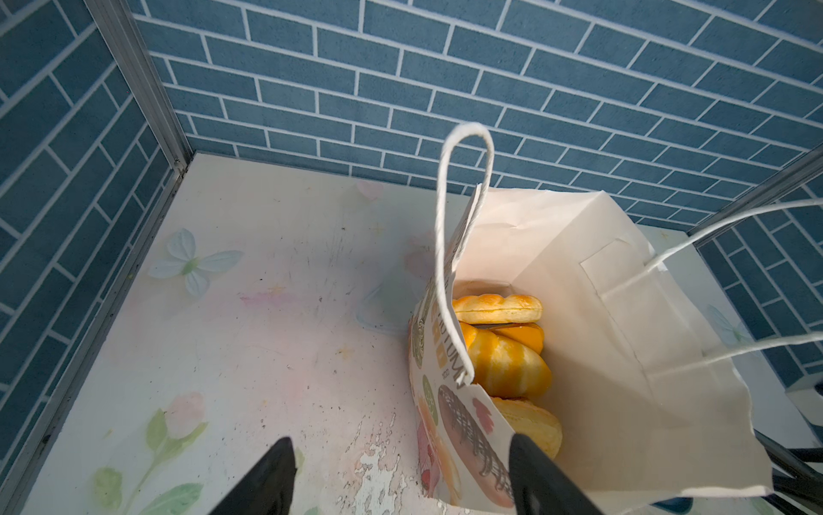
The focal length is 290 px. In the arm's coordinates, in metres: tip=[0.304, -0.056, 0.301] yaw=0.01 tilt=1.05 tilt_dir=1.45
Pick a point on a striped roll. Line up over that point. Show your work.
Striped roll: at (503, 361)
Going straight down, the gripper lands at: (341, 472)
Offset right in the picture ≈ 0.117 m
Offset up in the picture ≈ 0.071 m
Picture right, in the arm's axes = (cos(yaw), sin(yaw)) = (cos(0.01), sin(0.01)) = (1.000, 0.010)
Picture up, in the arm's axes = (-sin(yaw), cos(yaw)) = (-0.010, 1.000)
Move = offset right × picture right + offset up × picture up = 0.117 × (1.000, 0.010) + 0.071 × (-0.010, 1.000) = (0.116, 0.072) m
New position = tip + move = (0.304, -0.056) + (0.116, 0.072) = (0.420, 0.016) m
Length of the move = √(0.116² + 0.072²) = 0.137 m
Lined up before the move (within 0.02 m)? 0.137 ≥ 0.02, so no
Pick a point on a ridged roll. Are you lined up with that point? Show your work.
Ridged roll: at (498, 307)
Going straight down, the gripper lands at: (341, 472)
Offset right in the picture ≈ 0.124 m
Offset up in the picture ≈ 0.120 m
Picture right, in the arm's axes = (cos(yaw), sin(yaw)) = (cos(0.01), sin(0.01)) = (1.000, 0.010)
Picture up, in the arm's axes = (-sin(yaw), cos(yaw)) = (-0.010, 1.000)
Move = offset right × picture right + offset up × picture up = 0.124 × (1.000, 0.010) + 0.120 × (-0.010, 1.000) = (0.123, 0.121) m
New position = tip + move = (0.304, -0.056) + (0.123, 0.121) = (0.427, 0.065) m
Length of the move = √(0.123² + 0.121²) = 0.173 m
Lined up (within 0.02 m)? 0.173 ≥ 0.02, so no
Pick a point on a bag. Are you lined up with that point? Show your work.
Bag: at (624, 312)
Going straight down, the gripper lands at: (341, 472)
Offset right in the picture ≈ 0.185 m
Offset up in the picture ≈ 0.089 m
Picture right, in the arm's axes = (cos(yaw), sin(yaw)) = (cos(0.01), sin(0.01)) = (1.000, 0.010)
Picture up, in the arm's axes = (-sin(yaw), cos(yaw)) = (-0.010, 1.000)
Move = offset right × picture right + offset up × picture up = 0.185 × (1.000, 0.010) + 0.089 × (-0.010, 1.000) = (0.184, 0.091) m
New position = tip + move = (0.304, -0.056) + (0.184, 0.091) = (0.488, 0.035) m
Length of the move = √(0.184² + 0.091²) = 0.205 m
Lined up (within 0.02 m)? 0.205 ≥ 0.02, so no
